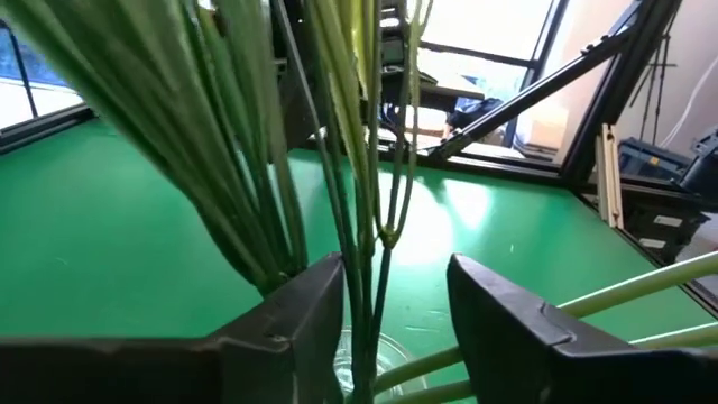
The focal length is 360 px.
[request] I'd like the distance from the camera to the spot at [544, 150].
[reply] 2962 millimeters
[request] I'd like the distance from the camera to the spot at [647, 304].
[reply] 360 millimeters
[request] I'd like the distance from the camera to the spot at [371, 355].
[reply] 110 millimeters
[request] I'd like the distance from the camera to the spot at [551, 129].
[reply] 2911 millimeters
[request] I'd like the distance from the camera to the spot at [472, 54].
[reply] 3229 millimeters
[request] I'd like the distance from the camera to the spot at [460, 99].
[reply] 986 millimeters
